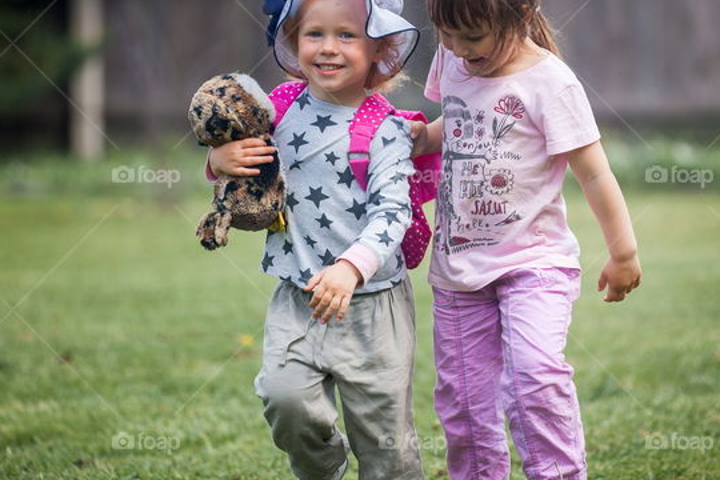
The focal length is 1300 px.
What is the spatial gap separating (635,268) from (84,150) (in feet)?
32.4

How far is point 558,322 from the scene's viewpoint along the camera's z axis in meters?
3.21

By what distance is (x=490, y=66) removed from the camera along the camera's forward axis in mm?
3293

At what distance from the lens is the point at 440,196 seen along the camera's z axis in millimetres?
3405

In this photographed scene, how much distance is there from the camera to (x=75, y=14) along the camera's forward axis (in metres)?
12.3

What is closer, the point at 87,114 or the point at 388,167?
the point at 388,167

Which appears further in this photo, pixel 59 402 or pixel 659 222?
pixel 659 222

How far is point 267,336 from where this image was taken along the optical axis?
10.7 ft

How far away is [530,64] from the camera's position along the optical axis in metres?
3.30

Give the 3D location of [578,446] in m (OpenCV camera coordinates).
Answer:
(0.54, 0.51, 3.25)

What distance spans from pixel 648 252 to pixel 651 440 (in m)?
3.81

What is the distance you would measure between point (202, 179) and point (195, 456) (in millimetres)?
6793

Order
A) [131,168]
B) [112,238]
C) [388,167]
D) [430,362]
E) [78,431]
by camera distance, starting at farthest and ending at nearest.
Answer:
[131,168], [112,238], [430,362], [78,431], [388,167]

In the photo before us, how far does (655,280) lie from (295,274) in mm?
4128

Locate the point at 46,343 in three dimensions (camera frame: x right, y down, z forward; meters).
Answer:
(-1.33, 0.44, 5.58)

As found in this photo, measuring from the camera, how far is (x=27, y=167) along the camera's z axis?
38.4 ft

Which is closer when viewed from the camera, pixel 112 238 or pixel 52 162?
pixel 112 238

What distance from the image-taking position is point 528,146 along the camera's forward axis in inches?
129

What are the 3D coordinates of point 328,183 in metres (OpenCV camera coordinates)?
(-0.08, -0.14, 3.24)

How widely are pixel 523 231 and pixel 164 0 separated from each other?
969 cm

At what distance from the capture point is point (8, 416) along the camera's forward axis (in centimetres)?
452

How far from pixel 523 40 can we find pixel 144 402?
213cm

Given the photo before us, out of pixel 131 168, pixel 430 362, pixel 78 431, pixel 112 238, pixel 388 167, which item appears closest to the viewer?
pixel 388 167
